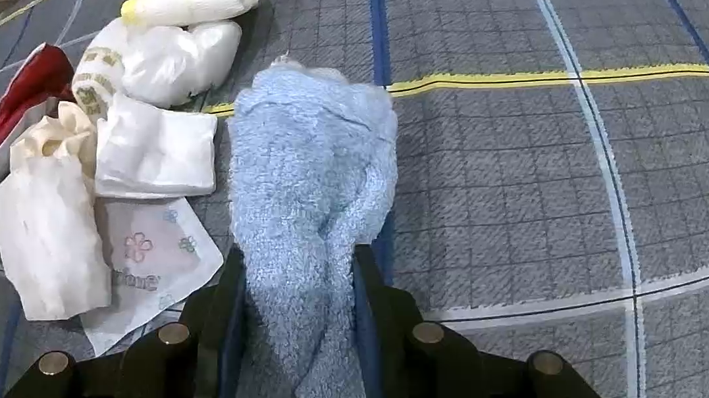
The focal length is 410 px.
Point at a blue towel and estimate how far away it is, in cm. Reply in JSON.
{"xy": [312, 180], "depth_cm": 11.5}
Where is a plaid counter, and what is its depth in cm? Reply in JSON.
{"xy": [598, 167], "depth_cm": 14.3}
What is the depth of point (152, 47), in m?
0.202
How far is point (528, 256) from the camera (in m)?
0.136
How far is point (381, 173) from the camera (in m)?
0.124
